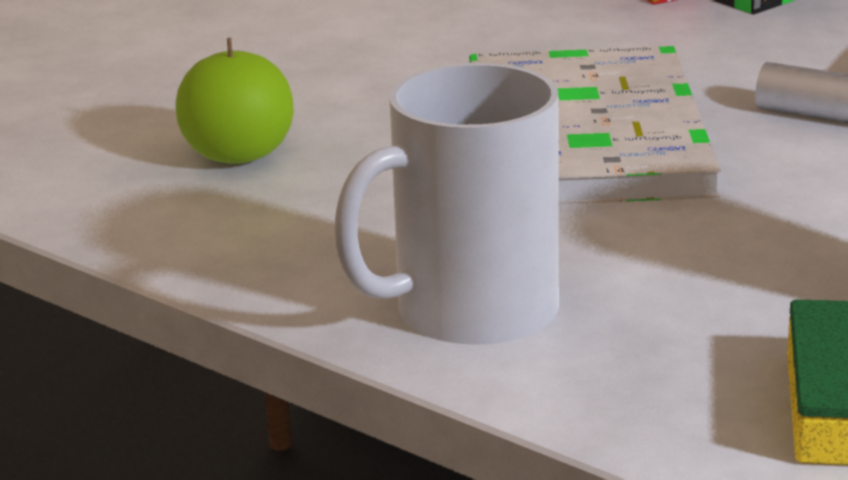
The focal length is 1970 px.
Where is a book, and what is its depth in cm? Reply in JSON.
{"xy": [623, 124], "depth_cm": 106.0}
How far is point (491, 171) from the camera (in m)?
0.846
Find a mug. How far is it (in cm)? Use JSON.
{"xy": [466, 203], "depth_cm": 85.2}
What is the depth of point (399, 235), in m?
0.887
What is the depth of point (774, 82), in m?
1.092
